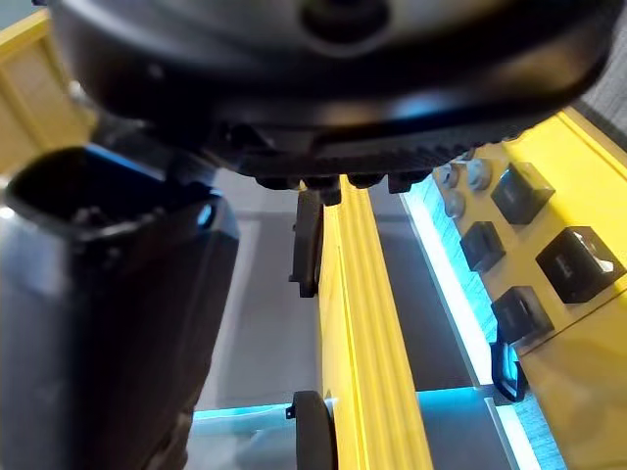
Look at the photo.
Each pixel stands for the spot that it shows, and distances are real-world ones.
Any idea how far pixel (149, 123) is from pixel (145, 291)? ~1.2 in
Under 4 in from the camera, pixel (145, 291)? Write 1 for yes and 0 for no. 1
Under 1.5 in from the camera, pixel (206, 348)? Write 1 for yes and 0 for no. 0
